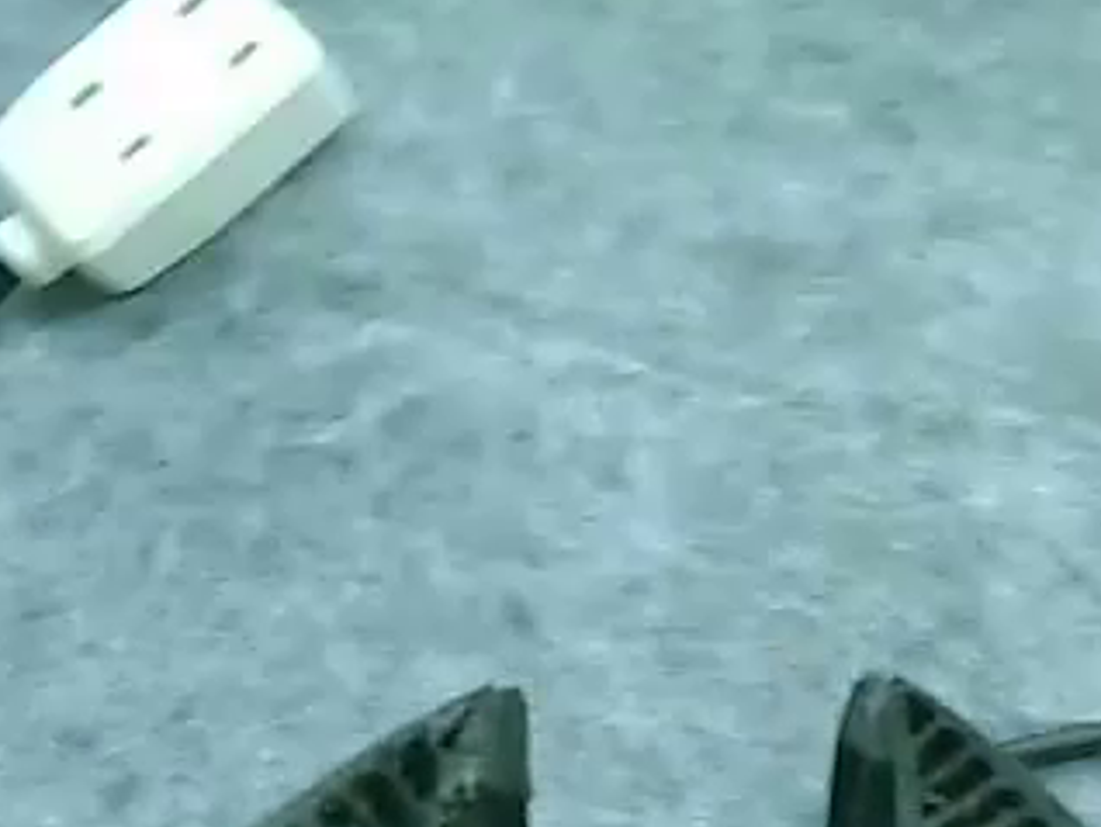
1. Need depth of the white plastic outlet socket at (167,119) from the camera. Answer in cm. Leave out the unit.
22.8
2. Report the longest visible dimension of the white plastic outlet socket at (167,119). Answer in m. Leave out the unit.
0.057
